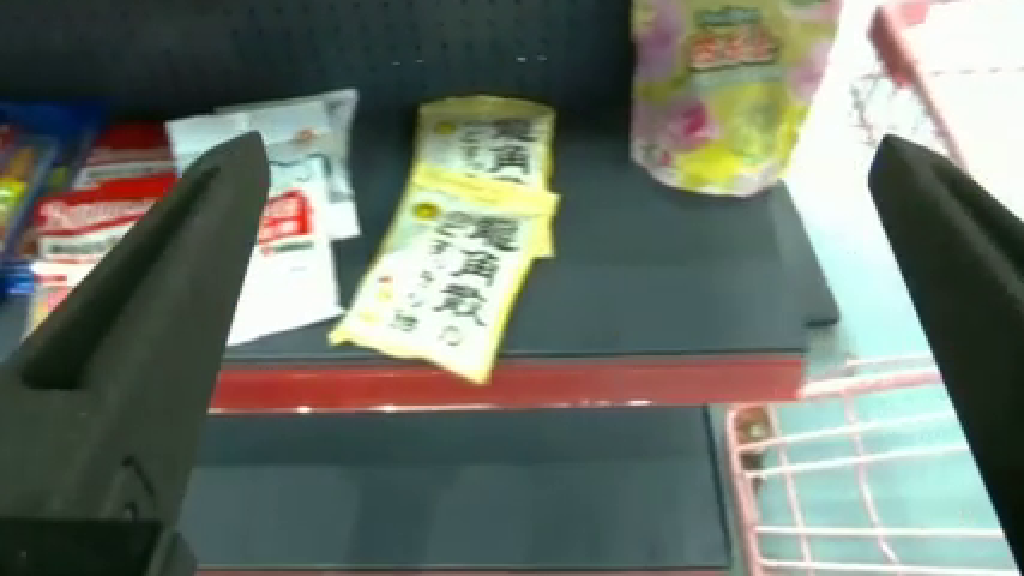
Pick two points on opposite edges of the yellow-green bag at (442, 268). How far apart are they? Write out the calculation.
Actual span ~ 12.0 cm
Opposite edges: (385, 245), (514, 297)
Span in pixels = sqrt((514 - 385)**2 + (297 - 245)**2) = 139 px
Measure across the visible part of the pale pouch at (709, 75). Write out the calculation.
Actual span ~ 15.9 cm
Opposite edges: (633, 68), (819, 86)
Span in pixels = sqrt((819 - 633)**2 + (86 - 68)**2) = 187 px
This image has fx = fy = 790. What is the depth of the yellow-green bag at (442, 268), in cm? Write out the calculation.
Distance from the camera = focal length * actual span / span in pixels = 790 * 12.0 / 139 = 68.2 cm
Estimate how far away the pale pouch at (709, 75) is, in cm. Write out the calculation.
Distance from the camera = focal length * actual span / span in pixels = 790 * 15.9 / 187 = 67.2 cm
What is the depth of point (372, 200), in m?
0.726
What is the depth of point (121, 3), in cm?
72.7
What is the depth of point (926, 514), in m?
1.011
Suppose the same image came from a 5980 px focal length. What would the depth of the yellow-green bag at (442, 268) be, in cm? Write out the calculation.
Distance from the camera = focal length * actual span / span in pixels = 5980 * 12.0 / 139 = 516.3 cm
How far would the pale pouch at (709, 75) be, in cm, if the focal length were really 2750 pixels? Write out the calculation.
Distance from the camera = focal length * actual span / span in pixels = 2750 * 15.9 / 187 = 233.8 cm
